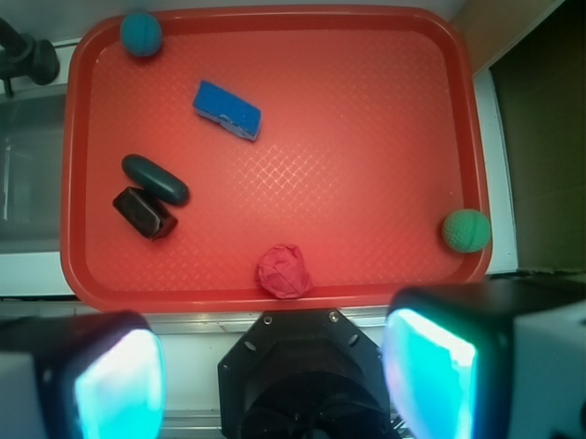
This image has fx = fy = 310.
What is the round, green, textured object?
It is a green ball with a textured surface.
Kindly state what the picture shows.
The picture shows an overhead view of a red tray with a few small, variously coloured objects on it and parts of a gripper at the bottom edge.
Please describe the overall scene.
A red tray with a textured surface holds several small objects, including balls, a blue block, a dark rounded object, a dark block and a crumpled-looking pinkish-red item. Dark gripper parts with bright bluish-green glowing areas appear along the bottom edge. Part of a sink is visible at the left.
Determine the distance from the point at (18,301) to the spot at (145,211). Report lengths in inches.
7.2 inches.
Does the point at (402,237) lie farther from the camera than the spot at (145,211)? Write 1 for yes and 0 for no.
1
